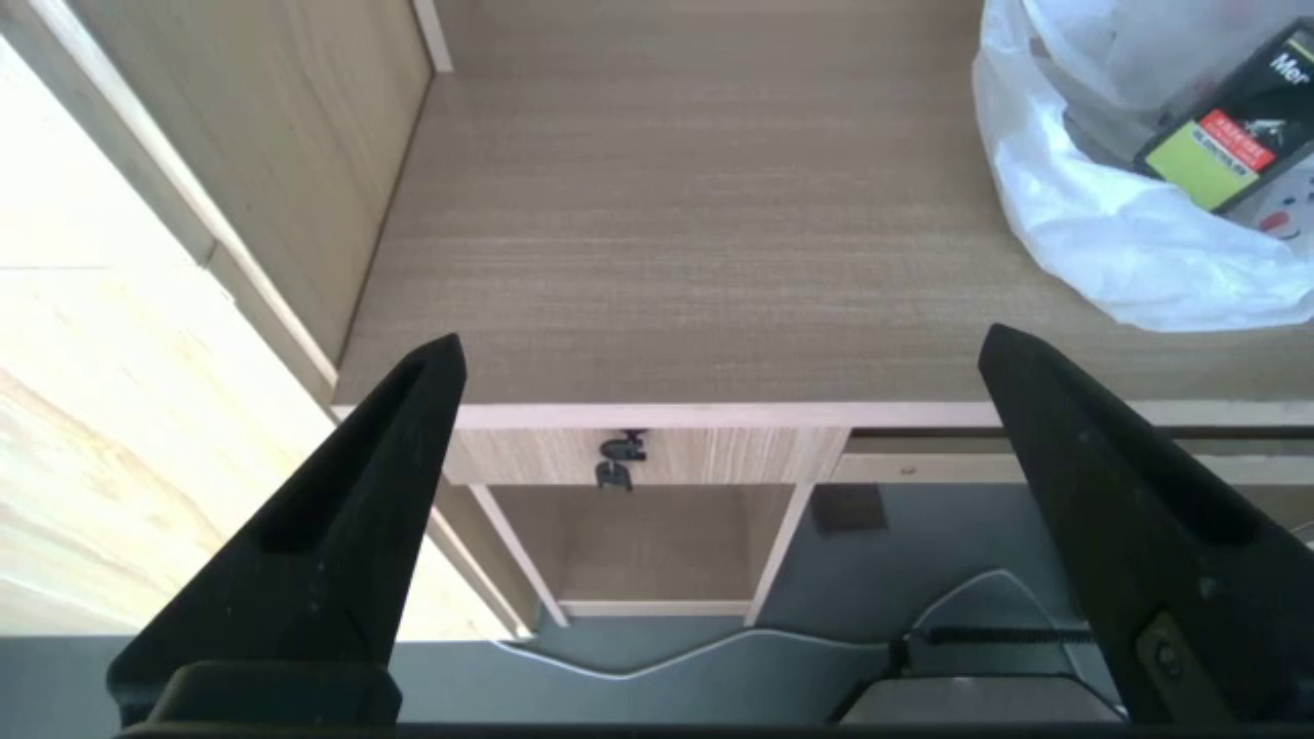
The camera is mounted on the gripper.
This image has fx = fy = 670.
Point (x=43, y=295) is 0.088 meters above the table.
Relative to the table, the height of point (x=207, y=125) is 0.148 meters.
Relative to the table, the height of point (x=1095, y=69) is 0.030 meters.
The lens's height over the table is 0.331 meters.
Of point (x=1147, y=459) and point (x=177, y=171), point (x=1147, y=459) is higher.
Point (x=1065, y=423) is 0.241 meters above the table.
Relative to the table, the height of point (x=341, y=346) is 0.000 meters.
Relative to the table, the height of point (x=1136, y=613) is 0.241 meters.
